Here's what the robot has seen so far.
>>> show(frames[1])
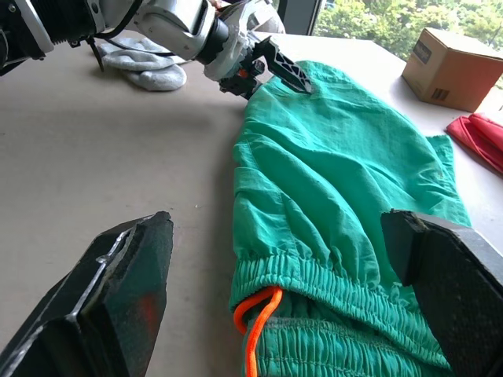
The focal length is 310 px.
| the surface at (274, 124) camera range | 32.2 centimetres. |
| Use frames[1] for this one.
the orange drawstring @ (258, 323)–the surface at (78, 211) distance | 16.3 centimetres. |
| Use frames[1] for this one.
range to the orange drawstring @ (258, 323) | 15.4 centimetres. |
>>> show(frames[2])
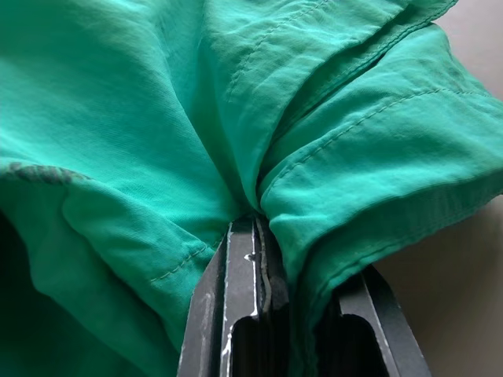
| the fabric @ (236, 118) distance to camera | 9.0 centimetres. |
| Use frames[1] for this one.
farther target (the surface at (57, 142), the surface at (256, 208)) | The surface at (57, 142). |
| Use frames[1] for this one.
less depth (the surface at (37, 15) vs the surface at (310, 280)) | The surface at (310, 280). |
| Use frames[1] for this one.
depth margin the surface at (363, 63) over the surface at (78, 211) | 40.7 centimetres. |
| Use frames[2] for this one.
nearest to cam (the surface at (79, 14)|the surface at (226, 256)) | The surface at (226, 256). |
